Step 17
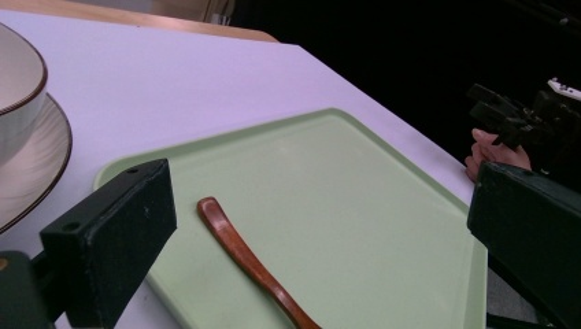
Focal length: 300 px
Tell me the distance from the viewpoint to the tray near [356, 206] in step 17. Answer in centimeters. 30.5 centimeters.
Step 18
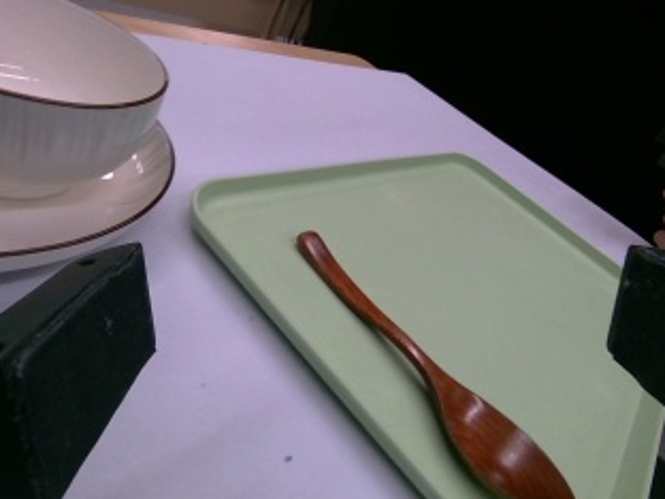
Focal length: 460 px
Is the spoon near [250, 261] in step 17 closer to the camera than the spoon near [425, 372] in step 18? Yes.
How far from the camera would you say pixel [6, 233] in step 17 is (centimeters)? 15.1 centimeters.
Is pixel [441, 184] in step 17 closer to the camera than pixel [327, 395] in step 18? No.
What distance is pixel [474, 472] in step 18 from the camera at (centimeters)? 19.6 centimeters.
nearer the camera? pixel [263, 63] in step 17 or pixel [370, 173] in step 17 Pixel [370, 173] in step 17.
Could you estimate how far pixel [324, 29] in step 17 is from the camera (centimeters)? 131.2 centimeters.
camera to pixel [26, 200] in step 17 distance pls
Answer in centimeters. 14.4 centimeters.
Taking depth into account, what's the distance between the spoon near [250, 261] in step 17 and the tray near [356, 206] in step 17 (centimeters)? 14.9 centimeters.
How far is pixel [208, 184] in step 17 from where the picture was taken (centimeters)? 23.6 centimeters.
